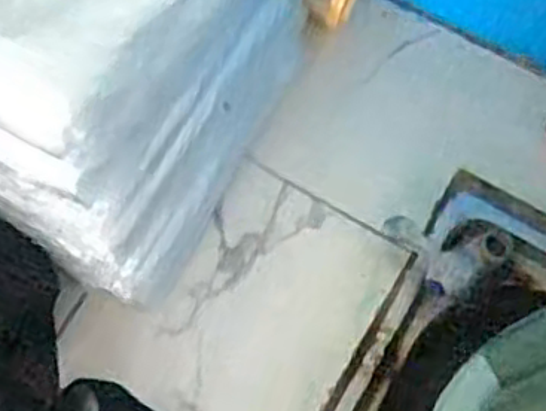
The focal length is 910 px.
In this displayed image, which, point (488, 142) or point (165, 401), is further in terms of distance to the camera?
point (488, 142)

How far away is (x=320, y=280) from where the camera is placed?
0.68 metres

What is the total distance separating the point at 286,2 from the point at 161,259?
0.655 ft

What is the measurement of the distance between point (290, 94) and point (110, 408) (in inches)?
10.38

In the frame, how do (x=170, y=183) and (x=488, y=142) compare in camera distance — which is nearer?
(x=170, y=183)

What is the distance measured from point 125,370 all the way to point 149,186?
0.15 meters

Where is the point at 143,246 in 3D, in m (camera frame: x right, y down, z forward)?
(-0.085, 0.026, 0.601)

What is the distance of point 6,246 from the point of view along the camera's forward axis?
63.8 cm

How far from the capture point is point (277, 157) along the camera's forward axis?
0.69 m

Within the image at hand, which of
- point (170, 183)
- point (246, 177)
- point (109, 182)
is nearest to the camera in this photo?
point (109, 182)

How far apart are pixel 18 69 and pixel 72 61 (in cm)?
2.9

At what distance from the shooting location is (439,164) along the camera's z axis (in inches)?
27.81

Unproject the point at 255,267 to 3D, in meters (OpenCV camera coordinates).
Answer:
(-0.013, 0.045, 0.679)

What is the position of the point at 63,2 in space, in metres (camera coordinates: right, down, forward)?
(-0.110, -0.106, 0.468)

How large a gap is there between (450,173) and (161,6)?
12.26 inches

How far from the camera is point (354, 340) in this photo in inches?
26.09

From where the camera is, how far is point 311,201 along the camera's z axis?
0.69m

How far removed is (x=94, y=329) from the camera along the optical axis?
25.38 inches

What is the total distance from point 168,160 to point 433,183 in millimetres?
227

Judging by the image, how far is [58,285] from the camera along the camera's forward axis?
0.65m

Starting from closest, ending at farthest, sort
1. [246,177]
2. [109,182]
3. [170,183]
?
[109,182], [170,183], [246,177]

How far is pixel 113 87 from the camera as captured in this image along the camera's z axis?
0.47 metres
